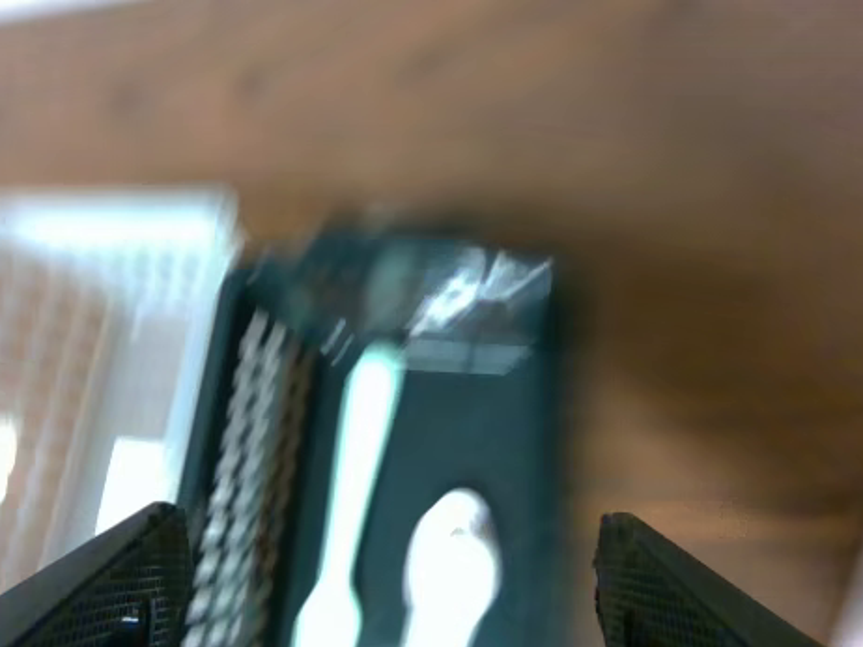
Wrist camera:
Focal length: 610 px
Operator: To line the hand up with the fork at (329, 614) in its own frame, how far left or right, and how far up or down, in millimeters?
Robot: Go 25 mm left and 139 mm down.
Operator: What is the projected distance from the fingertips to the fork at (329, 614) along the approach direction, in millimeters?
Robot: About 108 mm, forward only.
